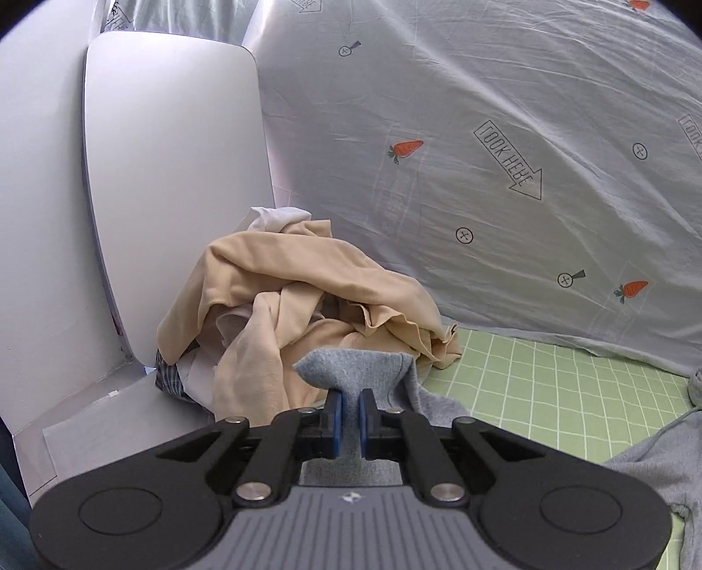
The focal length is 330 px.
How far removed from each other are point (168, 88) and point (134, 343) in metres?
0.427

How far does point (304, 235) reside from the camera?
38.2cm

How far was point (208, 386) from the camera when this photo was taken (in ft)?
1.090

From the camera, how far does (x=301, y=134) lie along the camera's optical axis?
60.5cm

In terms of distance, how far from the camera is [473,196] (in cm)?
48.2

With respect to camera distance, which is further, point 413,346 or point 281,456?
point 413,346

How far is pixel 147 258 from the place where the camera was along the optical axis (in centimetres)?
42.7

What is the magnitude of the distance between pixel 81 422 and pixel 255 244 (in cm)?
35.3

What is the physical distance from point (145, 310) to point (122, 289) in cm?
5.1

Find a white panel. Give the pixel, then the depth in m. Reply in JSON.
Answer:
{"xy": [176, 176], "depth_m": 0.447}

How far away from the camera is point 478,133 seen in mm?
433

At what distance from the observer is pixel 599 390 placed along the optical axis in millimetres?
374

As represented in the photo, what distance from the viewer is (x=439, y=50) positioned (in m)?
0.408

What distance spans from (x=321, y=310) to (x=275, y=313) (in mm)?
69

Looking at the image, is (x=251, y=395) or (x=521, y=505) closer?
(x=521, y=505)

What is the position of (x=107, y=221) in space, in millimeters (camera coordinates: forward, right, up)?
(357, -346, 138)

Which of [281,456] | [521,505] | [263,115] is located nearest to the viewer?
[521,505]

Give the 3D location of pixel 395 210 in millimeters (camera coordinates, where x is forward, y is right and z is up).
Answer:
(569, 85, 197)
